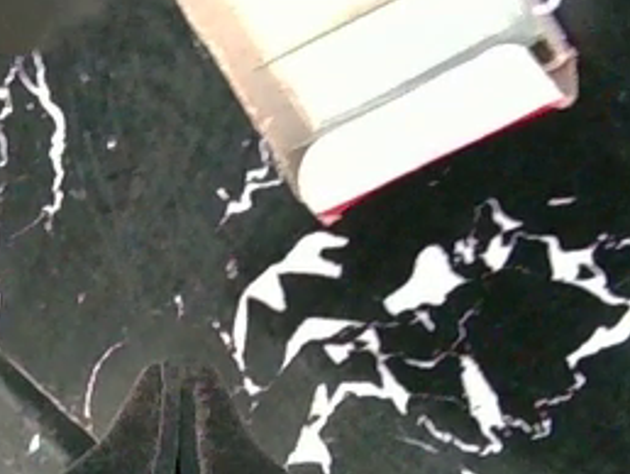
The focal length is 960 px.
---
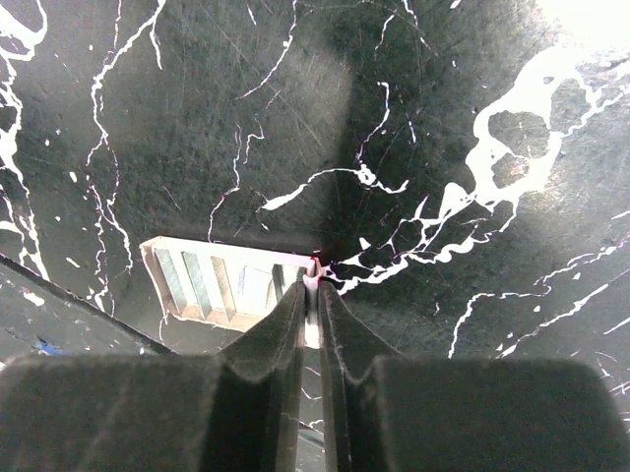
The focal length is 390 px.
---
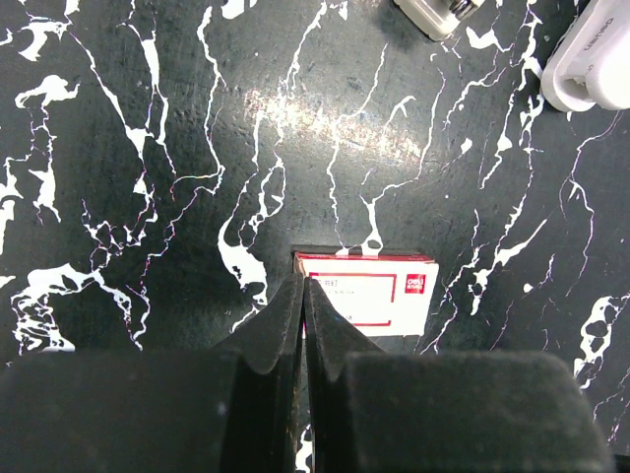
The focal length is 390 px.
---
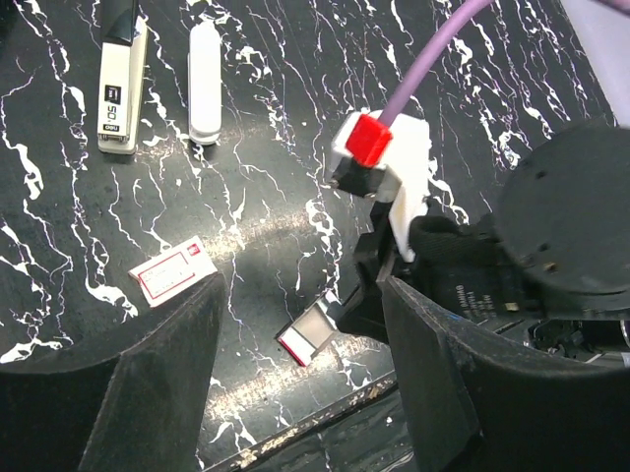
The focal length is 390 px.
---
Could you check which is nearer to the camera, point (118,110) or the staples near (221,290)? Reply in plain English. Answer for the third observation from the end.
The nearer one is point (118,110).
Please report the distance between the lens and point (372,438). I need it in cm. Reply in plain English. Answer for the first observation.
Roughly 16.3 cm from the viewpoint.
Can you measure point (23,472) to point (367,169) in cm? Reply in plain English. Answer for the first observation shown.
It's about 14.7 cm.
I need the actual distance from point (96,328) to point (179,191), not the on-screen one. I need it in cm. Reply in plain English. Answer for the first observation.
4.2 cm
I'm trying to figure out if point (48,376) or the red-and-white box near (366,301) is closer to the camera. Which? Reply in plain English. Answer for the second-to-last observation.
Should be point (48,376).
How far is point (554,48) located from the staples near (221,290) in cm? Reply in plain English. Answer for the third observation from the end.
That's roughly 13.8 cm.
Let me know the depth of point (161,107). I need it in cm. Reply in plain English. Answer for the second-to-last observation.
Looks like 15.7 cm.
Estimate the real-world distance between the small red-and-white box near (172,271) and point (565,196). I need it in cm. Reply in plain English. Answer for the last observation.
Estimated: 30.6 cm.
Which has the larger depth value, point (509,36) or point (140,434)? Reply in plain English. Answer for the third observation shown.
Point (509,36) lies farther out.
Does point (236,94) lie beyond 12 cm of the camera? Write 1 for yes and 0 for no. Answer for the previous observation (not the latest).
1
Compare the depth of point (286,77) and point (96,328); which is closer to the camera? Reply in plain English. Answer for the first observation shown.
It's point (286,77).
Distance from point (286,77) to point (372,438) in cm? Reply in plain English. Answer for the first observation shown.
Best guess: 6.5 cm.
